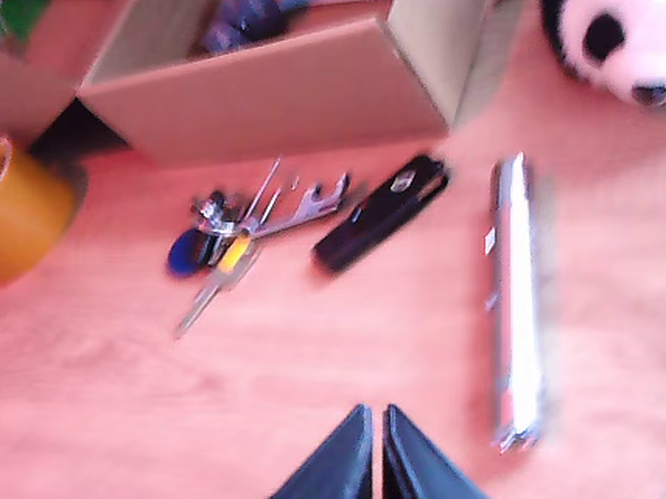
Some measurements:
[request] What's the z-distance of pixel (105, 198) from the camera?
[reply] It's 0.466 m away.
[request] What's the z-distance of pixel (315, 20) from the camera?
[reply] It's 0.442 m away.
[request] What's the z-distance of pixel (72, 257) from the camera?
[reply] It's 0.449 m away.
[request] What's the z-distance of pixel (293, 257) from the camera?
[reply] It's 0.340 m away.
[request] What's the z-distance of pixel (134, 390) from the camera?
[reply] It's 0.352 m away.
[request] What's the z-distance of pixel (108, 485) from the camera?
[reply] It's 0.328 m away.
